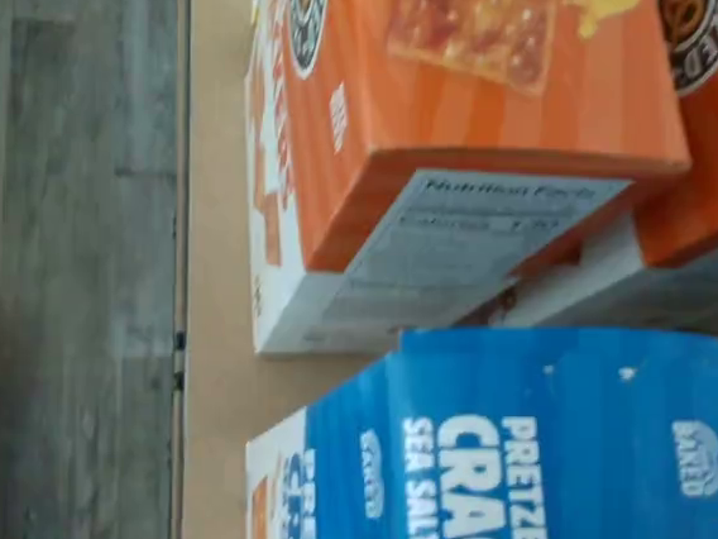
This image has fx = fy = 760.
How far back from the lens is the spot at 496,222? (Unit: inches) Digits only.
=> 7.3
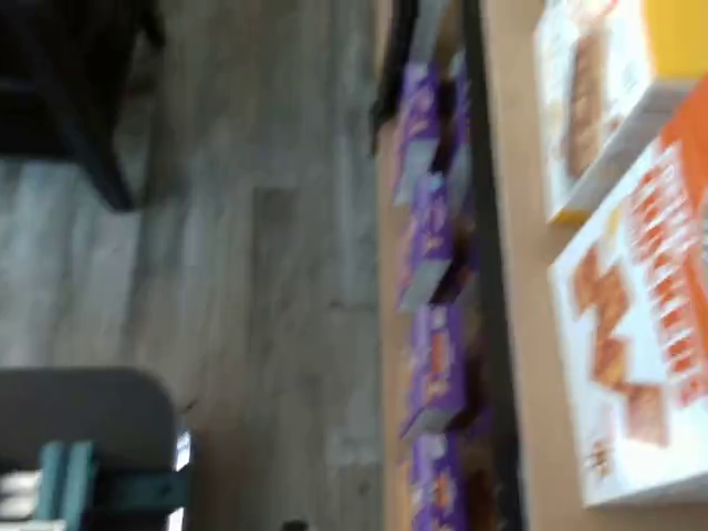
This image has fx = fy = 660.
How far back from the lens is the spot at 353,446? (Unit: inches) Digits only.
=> 42.5
